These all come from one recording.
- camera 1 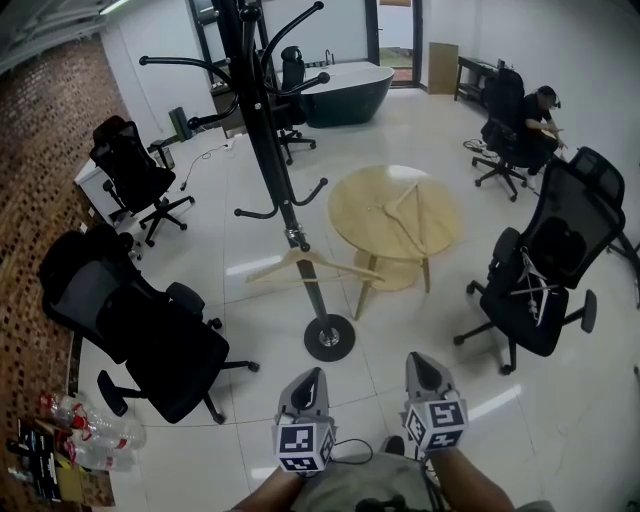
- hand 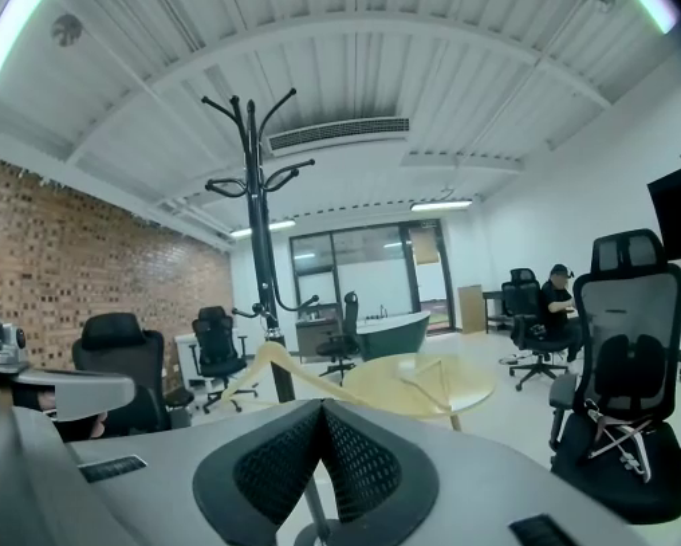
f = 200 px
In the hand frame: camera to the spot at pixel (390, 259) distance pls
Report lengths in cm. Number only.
581

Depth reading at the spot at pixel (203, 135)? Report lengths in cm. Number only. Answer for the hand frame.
218

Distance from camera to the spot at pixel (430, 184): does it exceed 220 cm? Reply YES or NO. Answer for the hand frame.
YES.

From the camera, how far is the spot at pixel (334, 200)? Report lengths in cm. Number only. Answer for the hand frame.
492

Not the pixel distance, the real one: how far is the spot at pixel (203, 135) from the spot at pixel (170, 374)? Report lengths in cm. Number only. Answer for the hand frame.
374

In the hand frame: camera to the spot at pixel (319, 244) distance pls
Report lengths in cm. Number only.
592

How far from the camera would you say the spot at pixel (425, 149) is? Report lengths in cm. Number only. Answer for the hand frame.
331

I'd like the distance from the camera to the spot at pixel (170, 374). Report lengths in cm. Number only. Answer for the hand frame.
251

